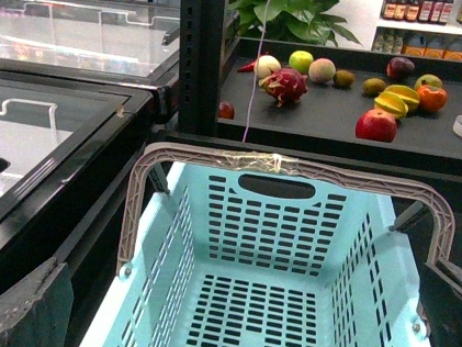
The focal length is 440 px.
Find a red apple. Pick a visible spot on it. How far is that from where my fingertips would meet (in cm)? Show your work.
Where the fingertips would meet: at (244, 268), depth ≈ 10.2 cm
Red apple: at (378, 124), depth ≈ 108.7 cm
Forward = object depth - fingertip depth = 108.7 - 10.2 = 98.5 cm
Right of the fingertips ≈ 43.2 cm
Down from the fingertips ≈ -17.7 cm
Straight-line distance = sqrt(forward^2 + right^2 + down^2) = sqrt(98.5^2 + 43.2^2 + (-17.7)^2) = 109.0 cm
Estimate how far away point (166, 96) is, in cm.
96.4
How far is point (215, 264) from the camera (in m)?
0.713
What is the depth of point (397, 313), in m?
0.418
